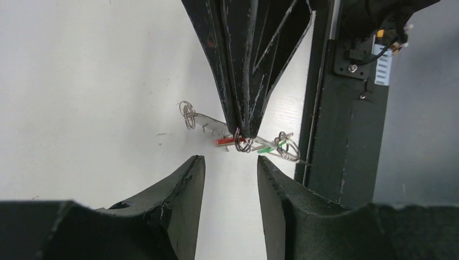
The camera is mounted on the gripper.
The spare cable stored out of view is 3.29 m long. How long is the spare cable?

3.29 m.

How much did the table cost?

I can't tell the table's price from this photo.

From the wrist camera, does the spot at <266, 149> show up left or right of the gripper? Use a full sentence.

To grasp the spot at <266, 149>, the jaws have to slide right.

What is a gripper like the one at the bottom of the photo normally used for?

Grasping and holding objects.

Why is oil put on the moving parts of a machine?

Oil reduces friction and wear between parts that rub together.

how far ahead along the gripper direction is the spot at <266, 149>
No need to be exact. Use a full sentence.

Along the tool axis, the spot at <266, 149> sits beyond the tool tip by 15 cm.

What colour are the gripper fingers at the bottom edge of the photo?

The gripper fingers at the bottom edge are black.

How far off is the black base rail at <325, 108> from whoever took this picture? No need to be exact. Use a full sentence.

From where the picture was taken, the black base rail at <325, 108> is about 42 cm away.

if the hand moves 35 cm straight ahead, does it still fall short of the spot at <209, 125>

nope

